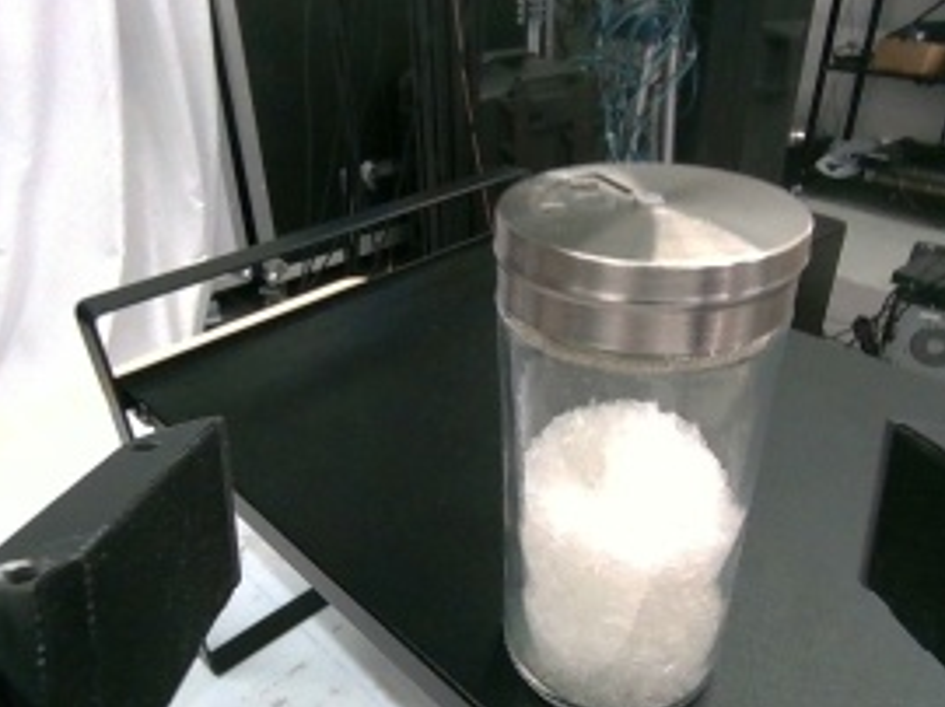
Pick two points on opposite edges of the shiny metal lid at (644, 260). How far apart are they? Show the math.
Physical size ≈ 4.5 cm
Edge pixels: (498, 260), (806, 260)
Apparent size = 806 - 498 = 308 px
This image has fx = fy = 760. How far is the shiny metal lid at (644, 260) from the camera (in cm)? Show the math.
Distance = focal length · physical size / apparent size = 760 · 4.5 / 308 = 11.1 cm
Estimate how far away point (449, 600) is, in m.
0.18
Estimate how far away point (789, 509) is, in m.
0.21
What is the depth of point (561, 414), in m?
0.12
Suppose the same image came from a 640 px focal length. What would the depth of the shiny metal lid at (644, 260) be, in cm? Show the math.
Distance = focal length · physical size / apparent size = 640 · 4.5 / 308 = 9.4 cm
